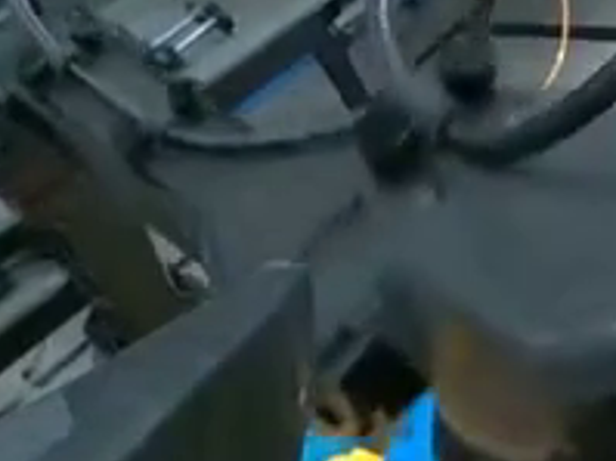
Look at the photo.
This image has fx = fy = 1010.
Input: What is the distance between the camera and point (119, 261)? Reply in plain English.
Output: Approximately 56.0 centimeters.
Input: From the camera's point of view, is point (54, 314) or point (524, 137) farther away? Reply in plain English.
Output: Farther: point (54, 314)
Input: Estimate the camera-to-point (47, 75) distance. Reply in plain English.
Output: I'd say 39.3 centimeters.
